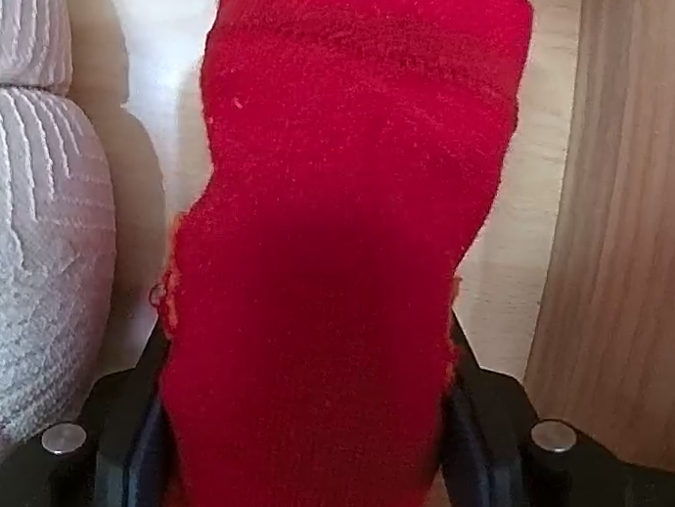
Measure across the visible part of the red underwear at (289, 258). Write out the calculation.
Real span ≈ 4.3 cm
Opposite edges: (171, 238), (455, 288)
Span in pixels = √((455 - 171)² + (288 - 238)²) = 288 px
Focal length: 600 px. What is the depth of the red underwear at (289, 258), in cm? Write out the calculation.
Distance = focal length · real span / span in pixels = 600 · 4.3 / 288 = 9.0 cm
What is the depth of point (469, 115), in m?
0.088
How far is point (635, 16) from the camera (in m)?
0.119
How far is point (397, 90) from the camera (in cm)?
8.7
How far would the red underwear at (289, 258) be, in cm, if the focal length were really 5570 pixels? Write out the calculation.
Distance = focal length · real span / span in pixels = 5570 · 4.3 / 288 = 83.2 cm
